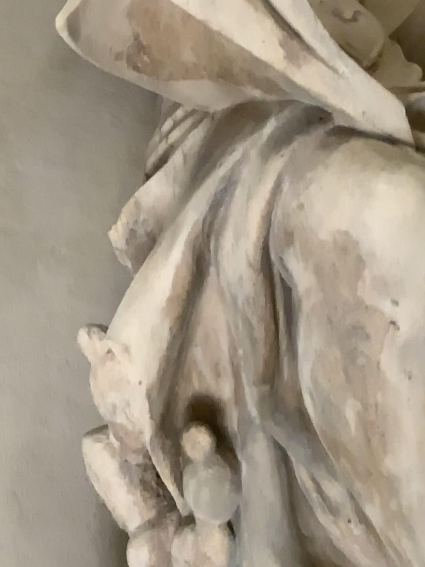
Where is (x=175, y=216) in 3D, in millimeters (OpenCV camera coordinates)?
(-73, -130, 1510)

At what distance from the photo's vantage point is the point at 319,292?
117 centimetres

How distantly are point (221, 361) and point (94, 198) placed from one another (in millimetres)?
1021

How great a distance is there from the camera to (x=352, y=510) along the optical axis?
1.48 metres

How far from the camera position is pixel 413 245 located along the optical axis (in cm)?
111

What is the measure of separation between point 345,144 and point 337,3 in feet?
3.08

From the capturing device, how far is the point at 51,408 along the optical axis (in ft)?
6.65

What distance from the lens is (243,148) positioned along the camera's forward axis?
4.36 feet

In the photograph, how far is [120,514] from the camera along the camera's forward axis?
1561 millimetres

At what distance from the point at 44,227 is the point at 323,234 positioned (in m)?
1.23

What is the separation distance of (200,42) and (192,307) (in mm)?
478

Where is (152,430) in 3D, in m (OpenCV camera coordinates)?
(-0.10, 0.25, 1.37)

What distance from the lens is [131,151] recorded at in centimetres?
248

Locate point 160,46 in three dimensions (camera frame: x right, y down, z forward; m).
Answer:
(-0.09, -0.43, 1.39)

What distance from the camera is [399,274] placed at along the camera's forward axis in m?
1.11

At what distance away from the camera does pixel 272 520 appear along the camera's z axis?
1.41 metres
